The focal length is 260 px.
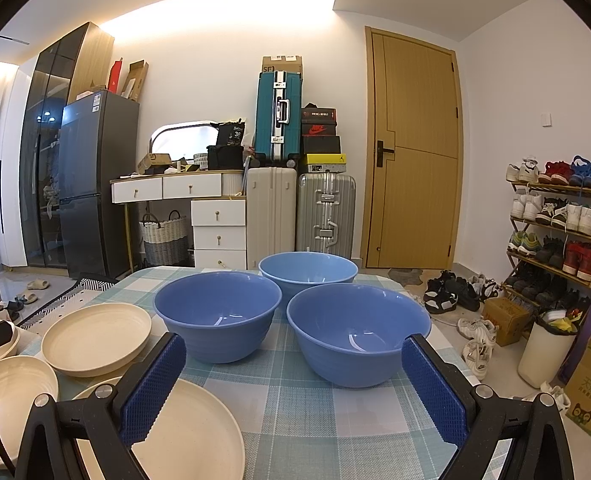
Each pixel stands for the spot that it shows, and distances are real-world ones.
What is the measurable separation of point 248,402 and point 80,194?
2203 millimetres

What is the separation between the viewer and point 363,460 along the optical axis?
0.181 m

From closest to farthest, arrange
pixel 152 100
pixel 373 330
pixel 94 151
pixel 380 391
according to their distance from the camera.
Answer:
pixel 380 391
pixel 373 330
pixel 94 151
pixel 152 100

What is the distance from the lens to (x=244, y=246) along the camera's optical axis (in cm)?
176.0

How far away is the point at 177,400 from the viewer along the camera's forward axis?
24.9 centimetres

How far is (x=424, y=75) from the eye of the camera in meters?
2.018

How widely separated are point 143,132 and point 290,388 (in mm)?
2555

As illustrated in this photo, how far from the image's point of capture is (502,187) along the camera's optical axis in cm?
169.0

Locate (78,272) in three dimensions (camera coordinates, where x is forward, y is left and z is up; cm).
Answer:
(171.5, 192.9, -23.4)

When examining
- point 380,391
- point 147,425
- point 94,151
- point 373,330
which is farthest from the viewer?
point 94,151

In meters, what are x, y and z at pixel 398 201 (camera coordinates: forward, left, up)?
(2.314, -0.962, 0.376)

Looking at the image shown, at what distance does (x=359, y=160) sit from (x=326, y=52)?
3.588ft

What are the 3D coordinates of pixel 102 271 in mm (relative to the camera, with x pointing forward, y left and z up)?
(1710, 1585, -224)

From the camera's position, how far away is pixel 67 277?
5.659ft

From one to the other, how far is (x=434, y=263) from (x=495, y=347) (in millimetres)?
1476

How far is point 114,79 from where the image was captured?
1664 mm

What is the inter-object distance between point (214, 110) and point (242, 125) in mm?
570

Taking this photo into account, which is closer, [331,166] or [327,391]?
[327,391]

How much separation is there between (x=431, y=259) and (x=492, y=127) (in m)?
1.493

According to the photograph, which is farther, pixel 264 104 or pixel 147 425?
pixel 264 104

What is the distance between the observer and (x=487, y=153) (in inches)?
72.81

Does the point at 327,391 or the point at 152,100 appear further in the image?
the point at 152,100

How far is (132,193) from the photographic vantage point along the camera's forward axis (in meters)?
1.615
